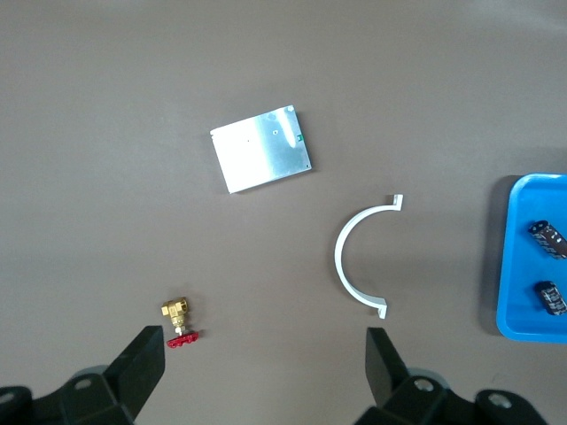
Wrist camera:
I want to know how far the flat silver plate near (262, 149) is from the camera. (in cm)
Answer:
51 cm
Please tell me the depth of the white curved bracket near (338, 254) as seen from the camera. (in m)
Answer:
0.54 m
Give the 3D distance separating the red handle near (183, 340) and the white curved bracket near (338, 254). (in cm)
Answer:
29 cm
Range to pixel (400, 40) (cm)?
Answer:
53 cm
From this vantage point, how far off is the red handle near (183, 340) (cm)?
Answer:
55 cm
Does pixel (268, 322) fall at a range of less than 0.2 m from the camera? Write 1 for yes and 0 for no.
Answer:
0
